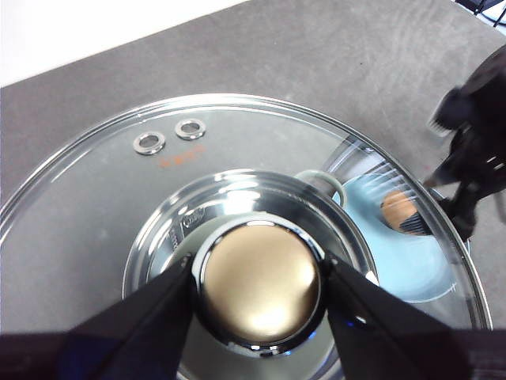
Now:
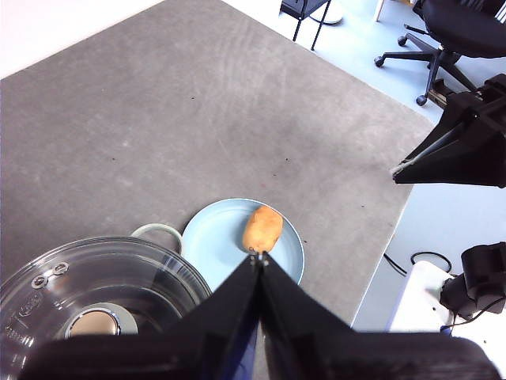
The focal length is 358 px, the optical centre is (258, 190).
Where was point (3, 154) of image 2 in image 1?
[181, 86]
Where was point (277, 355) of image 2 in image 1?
on the gripper
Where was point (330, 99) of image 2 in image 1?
out of view
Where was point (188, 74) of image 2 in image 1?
[360, 39]
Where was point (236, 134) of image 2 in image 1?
[402, 108]
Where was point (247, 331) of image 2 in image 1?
on the gripper
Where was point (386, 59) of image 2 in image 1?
out of view
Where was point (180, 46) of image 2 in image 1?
[356, 11]
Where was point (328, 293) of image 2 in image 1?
[488, 304]
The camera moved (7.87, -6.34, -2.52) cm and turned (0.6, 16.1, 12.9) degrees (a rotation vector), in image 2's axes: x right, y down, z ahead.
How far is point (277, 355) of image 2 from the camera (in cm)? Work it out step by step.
In image 1: it moves with the camera, so can't triangulate
Depth by eye ~ 9.0 cm
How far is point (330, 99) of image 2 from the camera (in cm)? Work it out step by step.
In image 1: out of view, so can't triangulate
Depth by eye ~ 84.9 cm
